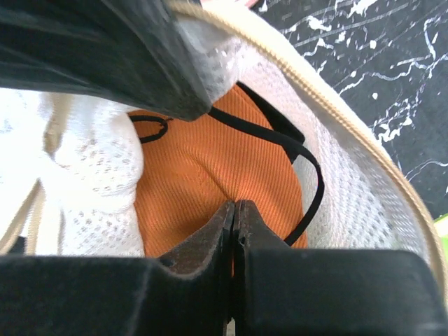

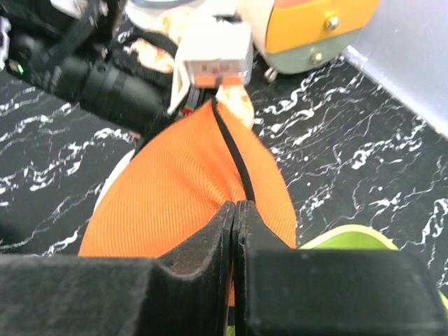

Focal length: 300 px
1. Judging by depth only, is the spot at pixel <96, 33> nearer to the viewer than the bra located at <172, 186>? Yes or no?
no
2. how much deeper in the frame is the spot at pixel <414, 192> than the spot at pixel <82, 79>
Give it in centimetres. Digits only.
26.4
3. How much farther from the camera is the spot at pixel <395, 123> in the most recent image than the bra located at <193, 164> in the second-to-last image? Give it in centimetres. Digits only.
39.2
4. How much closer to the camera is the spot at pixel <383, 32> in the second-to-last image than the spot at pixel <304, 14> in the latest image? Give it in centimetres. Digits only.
19.6
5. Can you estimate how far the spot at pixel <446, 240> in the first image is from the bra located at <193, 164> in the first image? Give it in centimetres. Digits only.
20.6
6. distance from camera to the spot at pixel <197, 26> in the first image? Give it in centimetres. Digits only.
6.2
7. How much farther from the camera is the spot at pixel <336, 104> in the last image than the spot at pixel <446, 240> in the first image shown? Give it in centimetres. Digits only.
35.9
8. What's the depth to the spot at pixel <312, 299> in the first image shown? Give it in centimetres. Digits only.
3.0
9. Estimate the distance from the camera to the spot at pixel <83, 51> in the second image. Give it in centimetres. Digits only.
22.2
